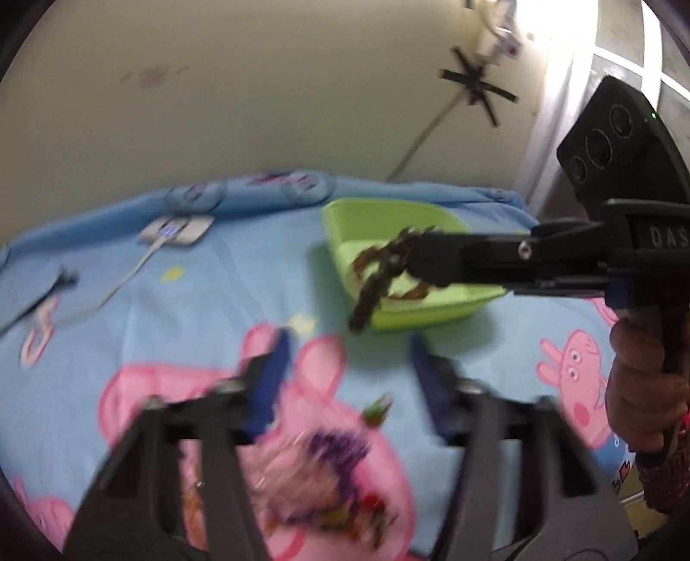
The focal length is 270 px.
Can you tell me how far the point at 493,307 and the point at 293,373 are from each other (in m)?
0.23

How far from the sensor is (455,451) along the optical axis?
15.3cm

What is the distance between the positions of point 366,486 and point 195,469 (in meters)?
0.11

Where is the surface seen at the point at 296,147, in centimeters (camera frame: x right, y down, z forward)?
(-7.1, -17.2, 33.1)

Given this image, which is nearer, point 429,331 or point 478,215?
point 429,331

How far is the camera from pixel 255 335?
206mm

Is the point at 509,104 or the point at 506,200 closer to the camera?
the point at 509,104

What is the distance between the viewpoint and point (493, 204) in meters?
0.48

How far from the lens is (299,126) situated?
12.28 inches

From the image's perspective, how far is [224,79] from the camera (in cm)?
22.6

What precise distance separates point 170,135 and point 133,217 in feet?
0.38

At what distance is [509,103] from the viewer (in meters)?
0.40

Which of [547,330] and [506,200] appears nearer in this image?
[547,330]

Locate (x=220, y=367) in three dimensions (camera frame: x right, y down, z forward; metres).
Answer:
(-0.098, 0.071, 0.178)

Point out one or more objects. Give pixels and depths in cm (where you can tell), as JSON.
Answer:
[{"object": "dark bracelet", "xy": [367, 302]}, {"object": "wall", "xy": [258, 86], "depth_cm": 25.2}, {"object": "bowl", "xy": [345, 220], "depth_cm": 30.5}]

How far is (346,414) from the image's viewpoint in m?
0.17

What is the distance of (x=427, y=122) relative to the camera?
0.38 m

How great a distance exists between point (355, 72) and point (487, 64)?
27.1 centimetres
